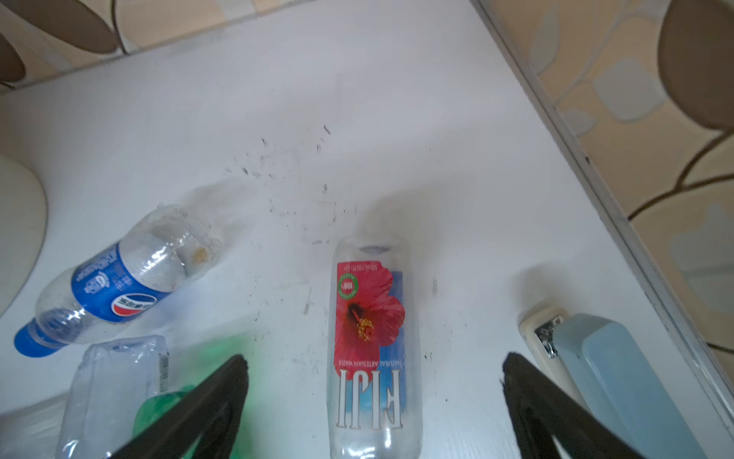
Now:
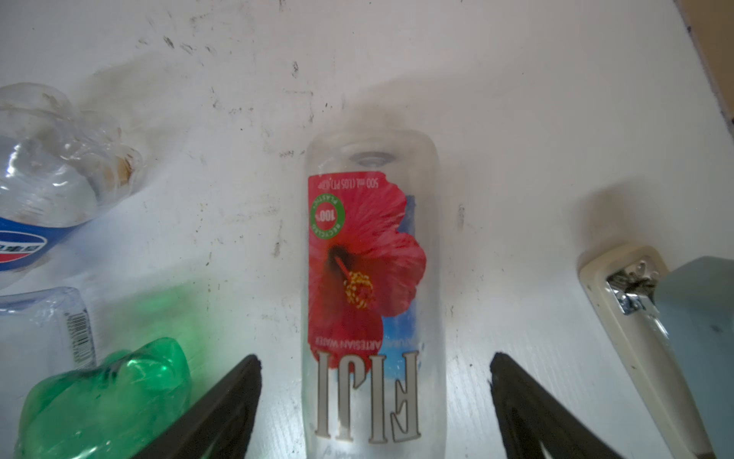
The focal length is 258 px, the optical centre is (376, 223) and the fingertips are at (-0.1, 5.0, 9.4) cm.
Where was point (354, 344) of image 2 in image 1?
[362, 363]
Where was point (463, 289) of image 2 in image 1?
[438, 339]
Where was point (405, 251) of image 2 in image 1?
[392, 307]
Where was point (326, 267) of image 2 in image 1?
[346, 316]
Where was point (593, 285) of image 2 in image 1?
[526, 335]
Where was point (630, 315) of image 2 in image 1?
[554, 359]
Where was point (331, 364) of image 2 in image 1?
[348, 377]
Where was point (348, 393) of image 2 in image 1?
[358, 395]
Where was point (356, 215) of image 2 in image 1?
[364, 286]
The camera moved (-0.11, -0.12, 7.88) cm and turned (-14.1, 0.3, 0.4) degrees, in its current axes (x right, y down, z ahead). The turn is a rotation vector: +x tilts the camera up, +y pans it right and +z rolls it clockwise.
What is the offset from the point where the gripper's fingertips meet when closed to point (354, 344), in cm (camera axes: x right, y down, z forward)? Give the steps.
Match in image 1: (362, 363)
Lens distortion: small, but non-square pixels can throw off triangulation
Depth: about 9.4 cm
Right of the camera: about -0.8 cm
Down from the camera: about 4.2 cm
From the fingertips = (right, down, depth) - fingertips = (-0.8, 4.2, 9.4) - (-0.1, 5.0, 9.4) = (-0.7, -0.8, 0.0) cm
If I closed now, would that point be between the fingertips? yes
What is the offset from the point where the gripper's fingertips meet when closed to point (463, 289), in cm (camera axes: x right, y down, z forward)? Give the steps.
Match in image 1: (438, 339)
Lens distortion: small
With the camera's turn undone = (438, 339) rotated by (14.1, -0.3, -0.4) degrees = (433, 269)
Parallax in x = 433 - 463 = -30 px
Pixels from centre = 433 - 376 = 57 px
Depth = (focal length * move right - pixels from centre * move ahead) / parallax = (258 * (-0.11) - 57 * 7.88) / (-30) = (-28.38 - 449.16) / (-30) = -477.54 / (-30) = 15.9 cm
Right of the camera: about 5.4 cm
Down from the camera: about 3.8 cm
From the fingertips = (right, down, depth) - fingertips = (5.4, 3.8, 15.9) - (-0.1, 5.0, 9.4) = (5.5, -1.2, 6.5) cm
If I closed now, would that point be between the fingertips? no
